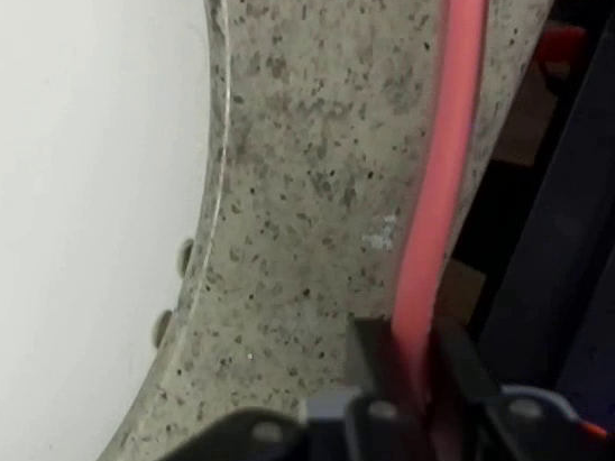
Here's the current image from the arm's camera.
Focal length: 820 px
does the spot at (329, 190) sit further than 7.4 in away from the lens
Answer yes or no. yes
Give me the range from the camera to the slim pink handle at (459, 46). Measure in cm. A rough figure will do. That's 16 cm.
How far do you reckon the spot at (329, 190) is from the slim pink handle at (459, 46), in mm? 160 mm
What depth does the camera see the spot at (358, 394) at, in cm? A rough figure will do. Roughly 14 cm.
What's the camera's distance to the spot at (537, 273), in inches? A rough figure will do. The depth is 17 in.
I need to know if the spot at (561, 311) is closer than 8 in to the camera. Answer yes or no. no
